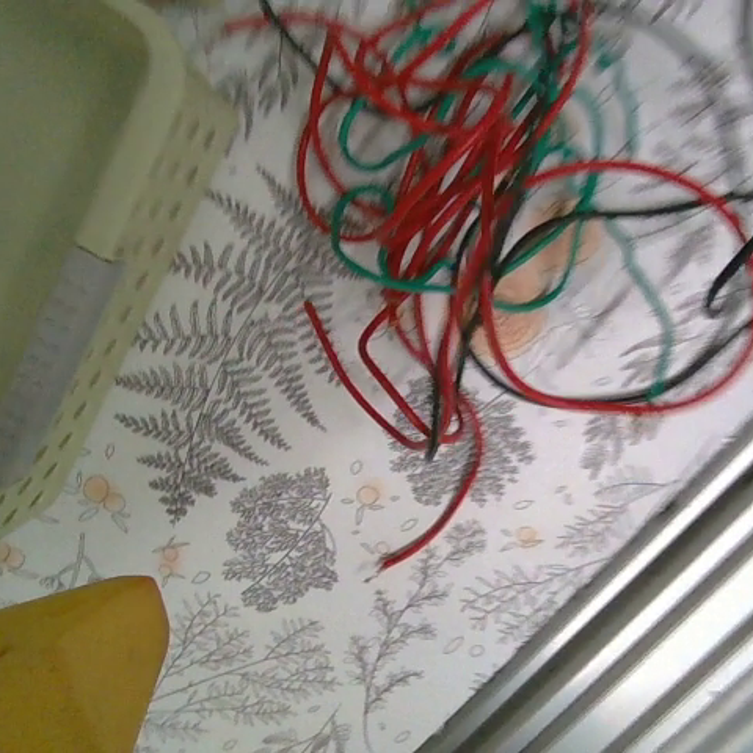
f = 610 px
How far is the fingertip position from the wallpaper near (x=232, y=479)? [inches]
8.0in.
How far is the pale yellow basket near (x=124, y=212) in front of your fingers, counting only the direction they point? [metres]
0.101m.
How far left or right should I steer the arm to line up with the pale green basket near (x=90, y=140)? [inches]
Left by 5.8in.
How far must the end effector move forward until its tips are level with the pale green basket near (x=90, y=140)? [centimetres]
18.5cm.
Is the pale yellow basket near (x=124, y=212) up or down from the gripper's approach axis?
Up.
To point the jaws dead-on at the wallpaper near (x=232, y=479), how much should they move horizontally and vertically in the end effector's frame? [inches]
Left by 4.0in, down by 3.4in.
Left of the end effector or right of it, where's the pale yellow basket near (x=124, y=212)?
Left.
